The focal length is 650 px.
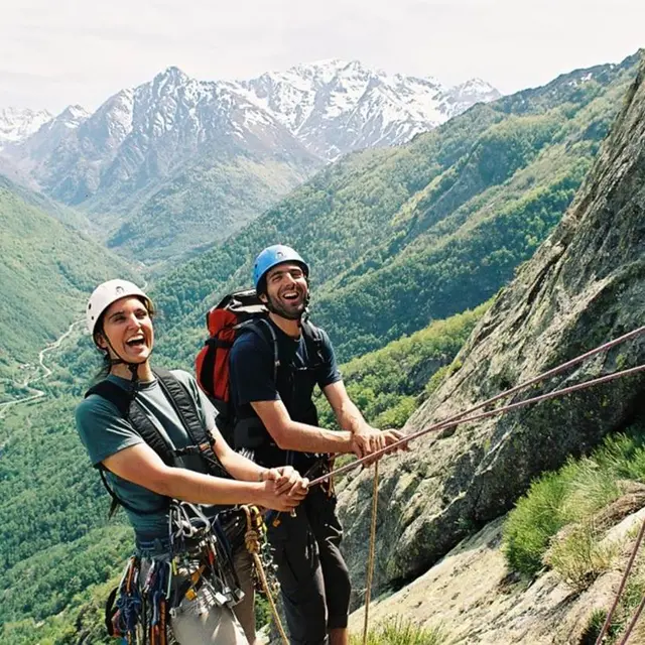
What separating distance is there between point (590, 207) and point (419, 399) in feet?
64.1

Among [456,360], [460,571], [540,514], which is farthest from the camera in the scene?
[456,360]

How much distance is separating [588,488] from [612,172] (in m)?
5.13

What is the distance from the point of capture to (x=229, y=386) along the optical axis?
5.48 m

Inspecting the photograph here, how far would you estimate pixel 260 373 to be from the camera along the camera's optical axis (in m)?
5.04

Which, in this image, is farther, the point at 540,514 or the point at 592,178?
the point at 592,178

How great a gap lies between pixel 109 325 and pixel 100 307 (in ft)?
0.40

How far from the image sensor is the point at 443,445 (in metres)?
9.89

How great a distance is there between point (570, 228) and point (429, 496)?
4.84 m

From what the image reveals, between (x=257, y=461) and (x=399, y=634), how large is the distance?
175cm

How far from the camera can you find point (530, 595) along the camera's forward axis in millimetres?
4957

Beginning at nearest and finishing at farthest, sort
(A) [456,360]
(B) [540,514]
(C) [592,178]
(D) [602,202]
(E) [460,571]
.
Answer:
(B) [540,514]
(E) [460,571]
(D) [602,202]
(C) [592,178]
(A) [456,360]

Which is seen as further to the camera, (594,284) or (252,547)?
(594,284)

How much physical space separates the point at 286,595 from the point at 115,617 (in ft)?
4.35

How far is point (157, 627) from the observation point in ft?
13.2

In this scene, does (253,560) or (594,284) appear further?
(594,284)

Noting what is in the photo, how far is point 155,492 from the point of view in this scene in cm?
391

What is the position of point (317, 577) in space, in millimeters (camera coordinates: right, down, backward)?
(-36, 2007, -5145)

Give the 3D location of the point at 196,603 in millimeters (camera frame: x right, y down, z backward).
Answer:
(-791, 1756, -4098)

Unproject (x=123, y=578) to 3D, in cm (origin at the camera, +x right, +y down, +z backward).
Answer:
(-134, 173, -441)

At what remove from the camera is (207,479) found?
3.90 metres

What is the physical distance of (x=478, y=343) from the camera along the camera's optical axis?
12.8 metres

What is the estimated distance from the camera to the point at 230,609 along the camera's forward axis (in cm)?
422
